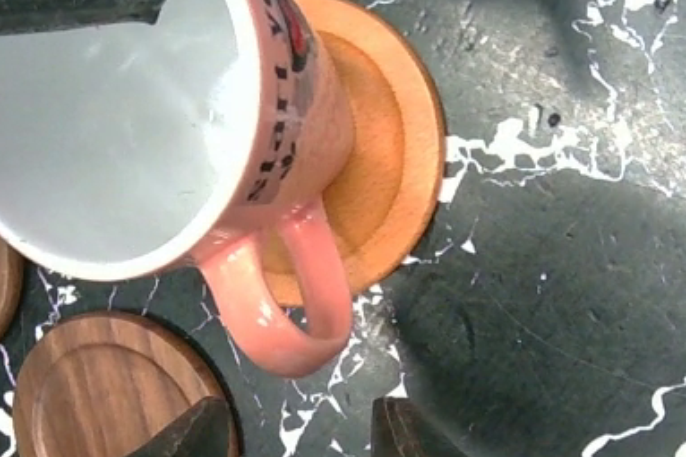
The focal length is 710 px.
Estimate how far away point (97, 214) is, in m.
0.145
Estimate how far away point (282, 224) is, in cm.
16.2
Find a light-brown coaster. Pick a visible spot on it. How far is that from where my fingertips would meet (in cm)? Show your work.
Where the fingertips would meet: pixel (297, 408), depth ≈ 14.9 cm
Light-brown coaster: pixel (380, 205), depth ≈ 19.8 cm
Ahead = object depth − fingertip depth = 19.8 − 14.9 = 4.9 cm
Right of the fingertips ≈ 2.1 cm
Down from the fingertips ≈ -5.2 cm
Straight-line distance = √(ahead² + right² + down²) = √(4.9² + 2.1² + (-5.2)²) = 7.4 cm
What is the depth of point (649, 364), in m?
0.189
